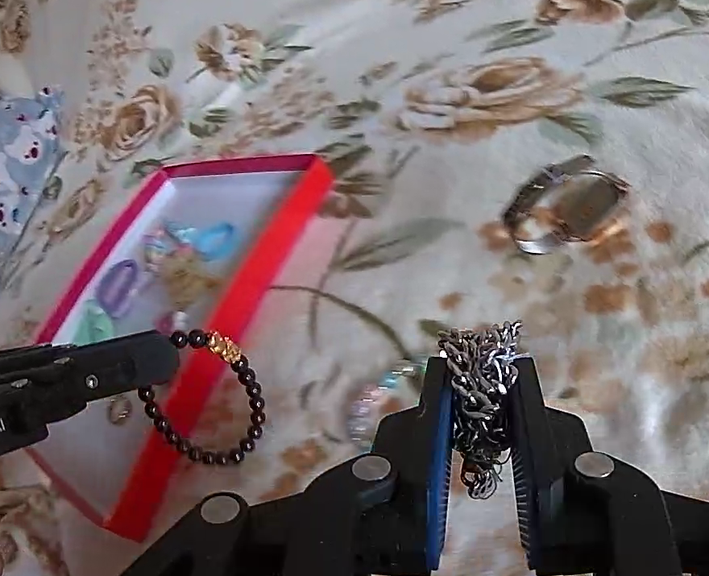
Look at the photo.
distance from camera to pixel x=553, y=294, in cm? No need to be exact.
approx. 22 centimeters
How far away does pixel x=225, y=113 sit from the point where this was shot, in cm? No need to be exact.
approx. 59 centimeters
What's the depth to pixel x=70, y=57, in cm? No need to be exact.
approx. 69 centimeters
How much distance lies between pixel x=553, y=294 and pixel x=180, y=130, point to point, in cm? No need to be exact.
approx. 55 centimeters
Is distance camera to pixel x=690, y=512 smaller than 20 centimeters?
yes
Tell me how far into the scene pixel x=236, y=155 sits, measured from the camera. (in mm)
approx. 502 millimeters
